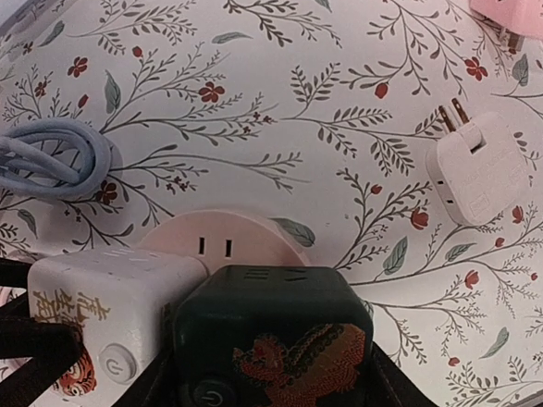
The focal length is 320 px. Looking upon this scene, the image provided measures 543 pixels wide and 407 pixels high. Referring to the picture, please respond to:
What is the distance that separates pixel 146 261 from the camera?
120mm

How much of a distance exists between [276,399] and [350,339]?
27 millimetres

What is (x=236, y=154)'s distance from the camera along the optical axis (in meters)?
0.175

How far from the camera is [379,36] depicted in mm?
176

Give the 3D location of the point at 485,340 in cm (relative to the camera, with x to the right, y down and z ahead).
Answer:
(14.6, 9.4, 16.8)

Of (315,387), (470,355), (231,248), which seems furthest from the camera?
(470,355)

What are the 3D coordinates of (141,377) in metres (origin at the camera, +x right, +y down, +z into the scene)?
(-0.035, 0.047, 0.071)

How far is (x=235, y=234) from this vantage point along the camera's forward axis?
0.141 meters

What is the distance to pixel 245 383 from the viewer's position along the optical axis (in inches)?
3.03

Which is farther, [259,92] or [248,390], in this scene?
[259,92]

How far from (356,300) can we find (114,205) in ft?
0.501

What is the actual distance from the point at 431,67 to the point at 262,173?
131mm

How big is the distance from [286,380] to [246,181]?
0.116 m

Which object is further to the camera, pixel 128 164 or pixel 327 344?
pixel 128 164

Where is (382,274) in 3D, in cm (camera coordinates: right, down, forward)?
(6.4, 4.1, 17.1)

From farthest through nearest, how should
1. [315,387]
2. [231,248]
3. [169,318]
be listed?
[231,248], [169,318], [315,387]

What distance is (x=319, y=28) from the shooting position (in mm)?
177

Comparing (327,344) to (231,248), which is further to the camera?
(231,248)

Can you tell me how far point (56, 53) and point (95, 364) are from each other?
8.56 inches

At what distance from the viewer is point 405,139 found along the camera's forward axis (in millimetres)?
173

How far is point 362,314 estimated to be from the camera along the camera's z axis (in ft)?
0.255

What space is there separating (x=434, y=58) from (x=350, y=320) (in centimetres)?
18.2

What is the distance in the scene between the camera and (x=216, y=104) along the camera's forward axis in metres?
0.176
